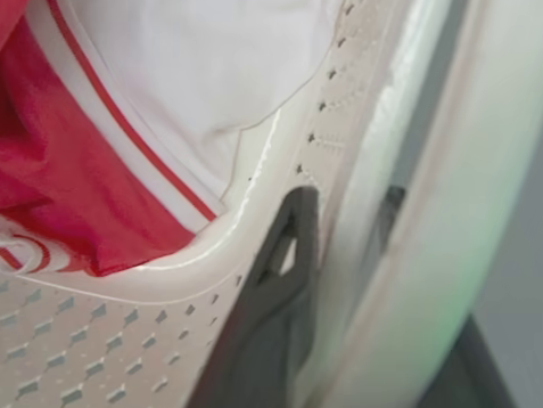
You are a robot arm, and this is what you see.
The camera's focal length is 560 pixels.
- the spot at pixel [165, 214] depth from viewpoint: 24 cm
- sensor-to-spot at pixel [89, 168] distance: 25 cm
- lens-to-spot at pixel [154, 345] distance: 22 cm
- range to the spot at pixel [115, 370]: 20 cm
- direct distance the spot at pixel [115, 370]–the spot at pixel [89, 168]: 9 cm
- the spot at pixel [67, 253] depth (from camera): 26 cm
